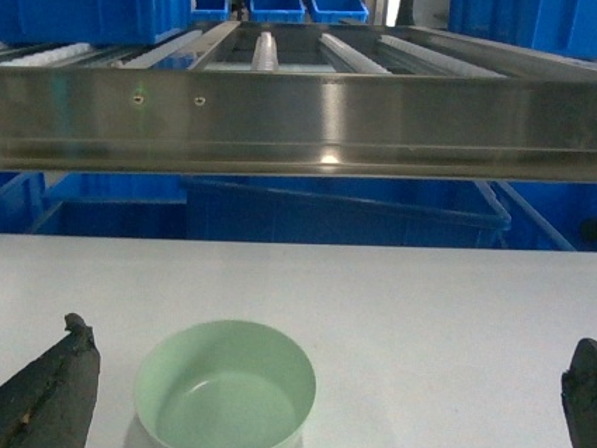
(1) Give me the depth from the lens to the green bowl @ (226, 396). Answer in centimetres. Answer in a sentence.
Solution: The camera is separated from the green bowl @ (226, 396) by 41.0 cm.
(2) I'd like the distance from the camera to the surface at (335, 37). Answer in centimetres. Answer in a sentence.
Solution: The depth of the surface at (335, 37) is 132.3 cm.
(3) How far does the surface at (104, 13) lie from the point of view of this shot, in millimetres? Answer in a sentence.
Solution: The z-distance from the camera to the surface at (104, 13) is 941 mm.
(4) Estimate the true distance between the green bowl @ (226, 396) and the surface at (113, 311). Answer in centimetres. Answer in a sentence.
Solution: The straight-line distance between the green bowl @ (226, 396) and the surface at (113, 311) is 14.6 cm.
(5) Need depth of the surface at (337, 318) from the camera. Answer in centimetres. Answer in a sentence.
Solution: The surface at (337, 318) appears at a camera distance of 50.1 cm.
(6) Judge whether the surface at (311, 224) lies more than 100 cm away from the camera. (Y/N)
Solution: N
